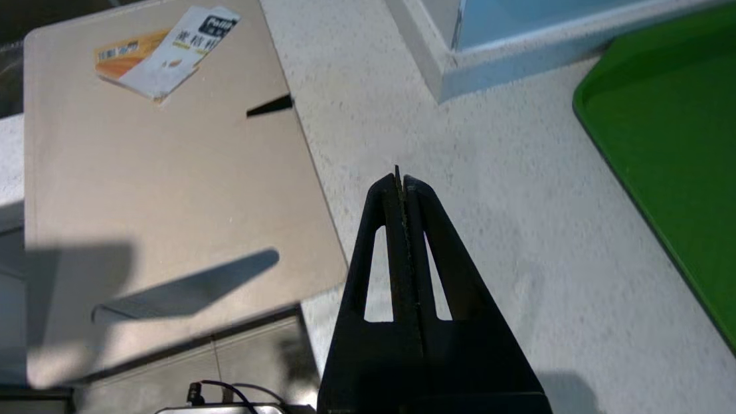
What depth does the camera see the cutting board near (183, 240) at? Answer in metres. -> 0.368 m.
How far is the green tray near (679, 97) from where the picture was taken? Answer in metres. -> 0.402 m.
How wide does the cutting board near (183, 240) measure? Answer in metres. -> 0.259 m.
